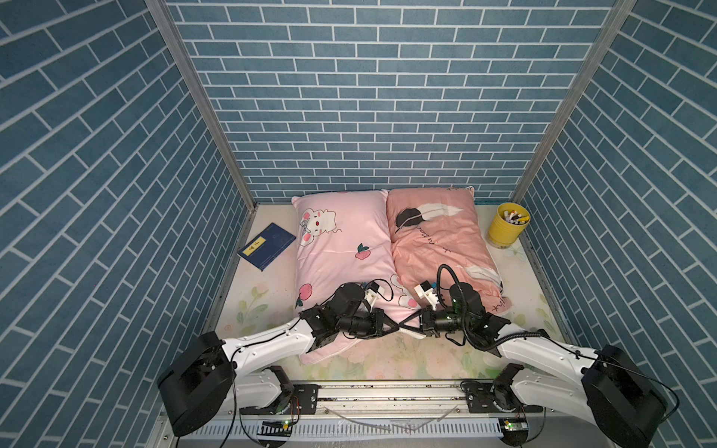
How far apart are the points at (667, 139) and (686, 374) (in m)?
0.512
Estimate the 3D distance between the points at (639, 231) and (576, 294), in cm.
30.5
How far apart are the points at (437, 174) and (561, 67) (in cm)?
51.1
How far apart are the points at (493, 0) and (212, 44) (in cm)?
77.7
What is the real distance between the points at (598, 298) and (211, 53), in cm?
134.8
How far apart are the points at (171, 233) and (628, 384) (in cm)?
106.8
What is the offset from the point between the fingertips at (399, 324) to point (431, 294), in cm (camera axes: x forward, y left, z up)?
1.1, -9.2, 8.1
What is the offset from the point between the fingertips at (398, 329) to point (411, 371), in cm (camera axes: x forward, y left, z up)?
4.4, -4.2, -13.9
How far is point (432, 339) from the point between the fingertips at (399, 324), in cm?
17.1
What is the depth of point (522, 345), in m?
0.555
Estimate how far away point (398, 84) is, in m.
0.872
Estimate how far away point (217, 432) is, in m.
0.708
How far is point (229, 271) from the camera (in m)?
1.066
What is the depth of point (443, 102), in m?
0.917
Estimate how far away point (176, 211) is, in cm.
79.6
